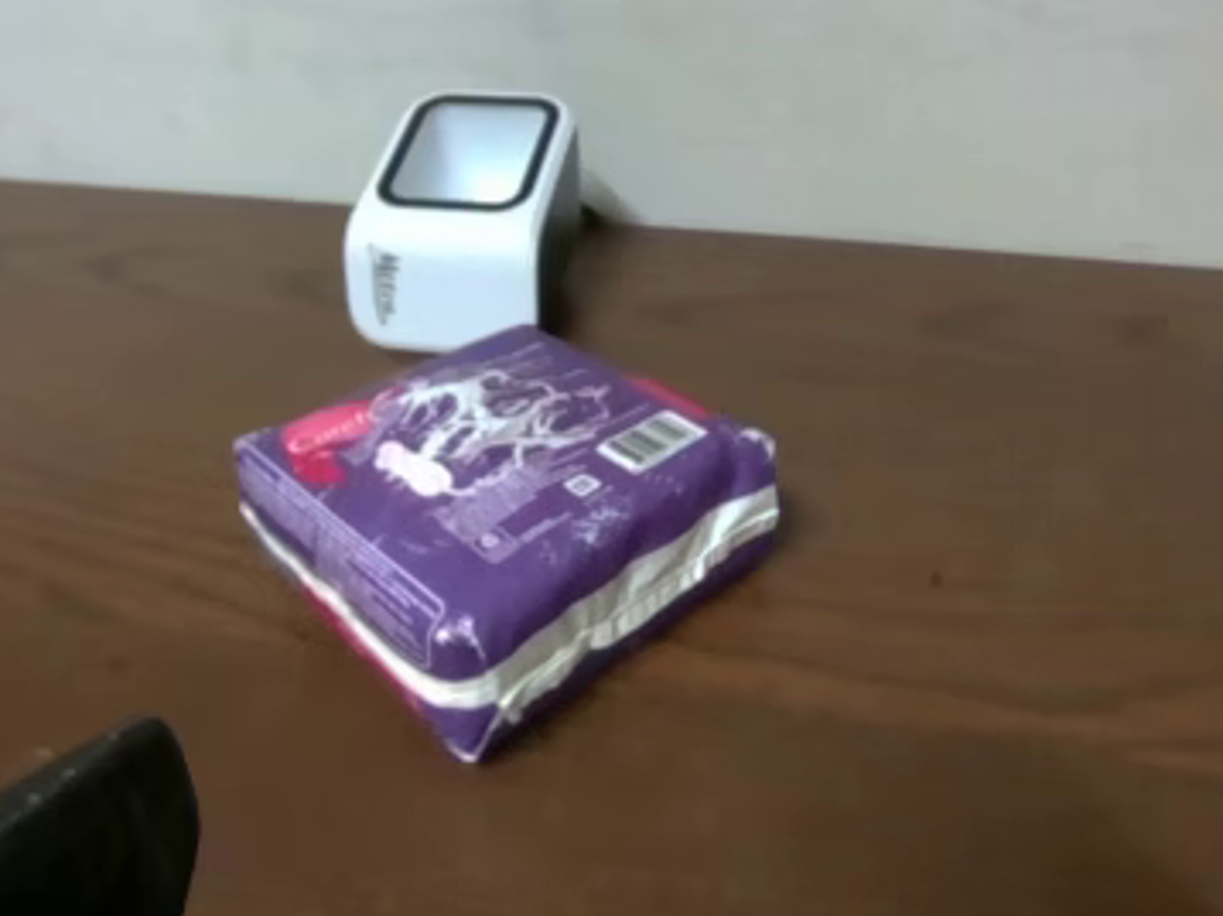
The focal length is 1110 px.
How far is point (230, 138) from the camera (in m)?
0.645
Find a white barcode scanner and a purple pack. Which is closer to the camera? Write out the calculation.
White barcode scanner: at (462, 234), depth ≈ 46.8 cm
Purple pack: at (507, 507), depth ≈ 30.8 cm
Depths: 30.8 < 46.8
Closer: purple pack
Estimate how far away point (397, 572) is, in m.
0.292
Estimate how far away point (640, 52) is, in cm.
57.7
